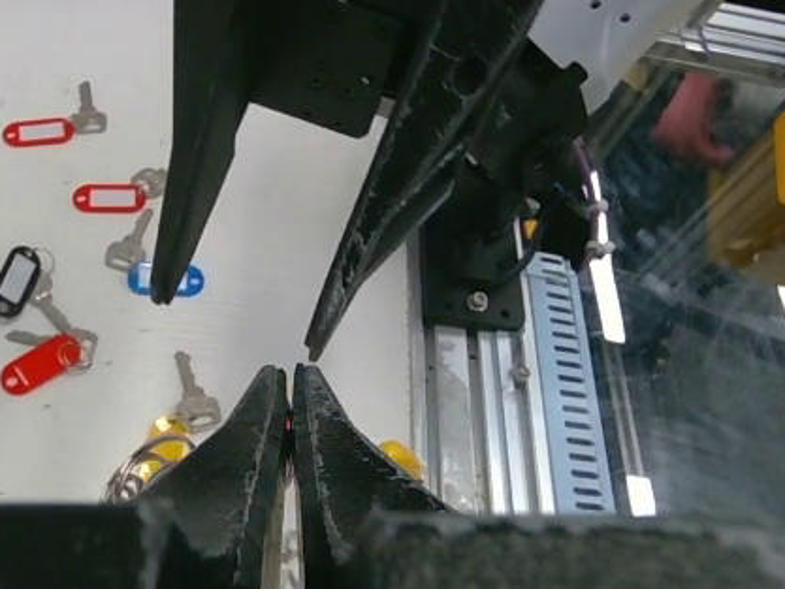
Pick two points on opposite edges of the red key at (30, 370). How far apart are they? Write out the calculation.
True size ≈ 4.9 cm
Endpoints: (2, 386), (79, 343)
Size in the image = √((79 - 2)² + (386 - 343)²) = 88 px
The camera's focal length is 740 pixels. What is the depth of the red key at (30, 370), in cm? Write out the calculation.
Depth = focal length · true size / size in the image = 740 · 4.9 / 88 = 41.2 cm
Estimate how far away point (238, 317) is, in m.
0.471
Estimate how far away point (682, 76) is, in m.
0.687
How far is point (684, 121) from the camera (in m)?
0.652
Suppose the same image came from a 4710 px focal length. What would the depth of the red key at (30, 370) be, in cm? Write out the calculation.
Depth = focal length · true size / size in the image = 4710 · 4.9 / 88 = 262.3 cm
